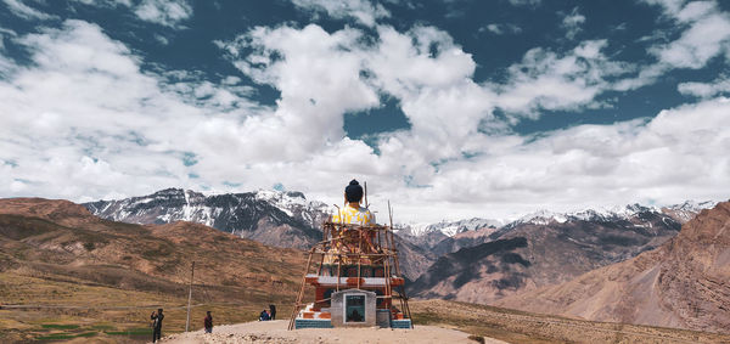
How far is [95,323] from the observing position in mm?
42250

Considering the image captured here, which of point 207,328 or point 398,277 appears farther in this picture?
point 398,277

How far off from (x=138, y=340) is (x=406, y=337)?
20731 millimetres

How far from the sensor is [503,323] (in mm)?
75500

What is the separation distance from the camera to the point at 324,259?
43.9 meters

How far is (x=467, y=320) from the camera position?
7256 cm

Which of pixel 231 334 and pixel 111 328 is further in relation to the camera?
pixel 111 328

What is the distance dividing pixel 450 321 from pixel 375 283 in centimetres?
3408

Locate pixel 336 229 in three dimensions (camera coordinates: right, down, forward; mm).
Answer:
(-2726, 5453, 43469)

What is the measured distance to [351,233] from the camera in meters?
42.8

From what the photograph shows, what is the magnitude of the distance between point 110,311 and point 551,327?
6478 centimetres

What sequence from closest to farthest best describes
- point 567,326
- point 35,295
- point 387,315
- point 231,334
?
point 231,334 → point 387,315 → point 35,295 → point 567,326

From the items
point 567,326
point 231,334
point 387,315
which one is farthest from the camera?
point 567,326

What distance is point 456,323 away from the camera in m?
64.0

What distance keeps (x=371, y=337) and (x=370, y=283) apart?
7282 mm

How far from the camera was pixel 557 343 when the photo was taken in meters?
55.6

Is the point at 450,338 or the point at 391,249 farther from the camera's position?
the point at 391,249

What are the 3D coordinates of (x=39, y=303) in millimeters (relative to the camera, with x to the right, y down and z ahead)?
(-39355, 15889, 55125)

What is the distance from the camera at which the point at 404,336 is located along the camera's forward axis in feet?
104

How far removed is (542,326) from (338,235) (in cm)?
4943

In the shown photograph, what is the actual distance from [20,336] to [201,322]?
2035 centimetres

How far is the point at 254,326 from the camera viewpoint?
39.1m

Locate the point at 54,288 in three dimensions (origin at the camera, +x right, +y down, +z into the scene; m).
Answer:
(-46.03, 17.29, 67.50)
